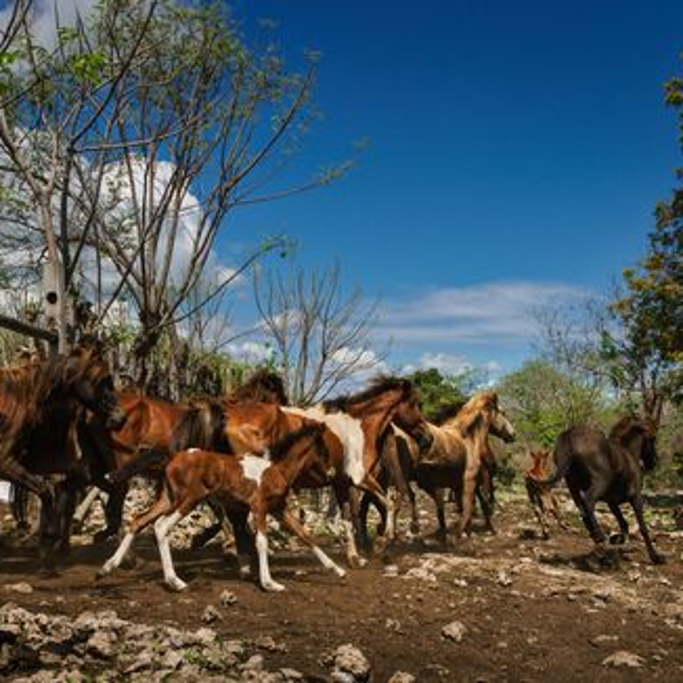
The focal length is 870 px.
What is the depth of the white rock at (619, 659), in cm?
655.1
